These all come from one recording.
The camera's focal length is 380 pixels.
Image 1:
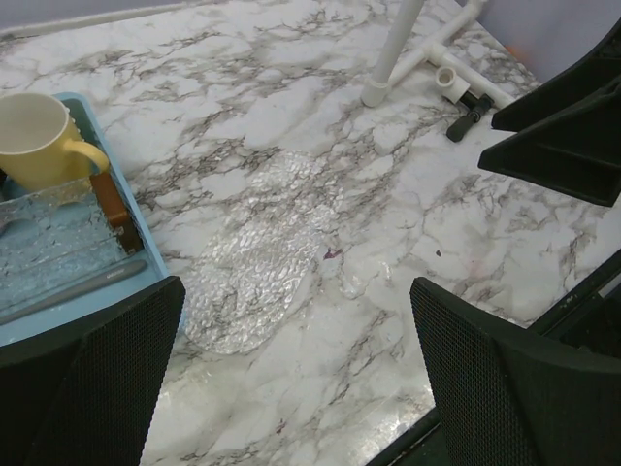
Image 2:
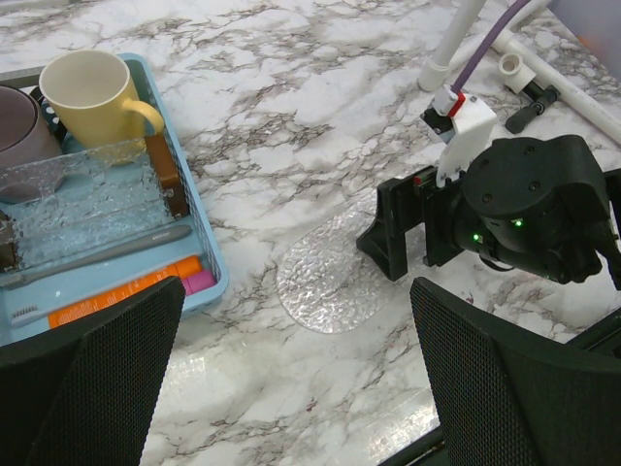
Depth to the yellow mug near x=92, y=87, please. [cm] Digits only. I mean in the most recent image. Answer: 38.7
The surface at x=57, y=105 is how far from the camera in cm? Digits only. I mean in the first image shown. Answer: 37.3
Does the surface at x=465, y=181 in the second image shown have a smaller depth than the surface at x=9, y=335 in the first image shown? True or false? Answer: True.
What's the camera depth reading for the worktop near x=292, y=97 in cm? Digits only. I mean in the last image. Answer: 53.4
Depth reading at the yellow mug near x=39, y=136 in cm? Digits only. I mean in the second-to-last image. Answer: 38.6
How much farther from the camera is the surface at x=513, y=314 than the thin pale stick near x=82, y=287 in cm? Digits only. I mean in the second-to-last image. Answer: 9.0
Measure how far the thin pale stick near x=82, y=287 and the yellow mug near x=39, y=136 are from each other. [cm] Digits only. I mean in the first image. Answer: 16.2
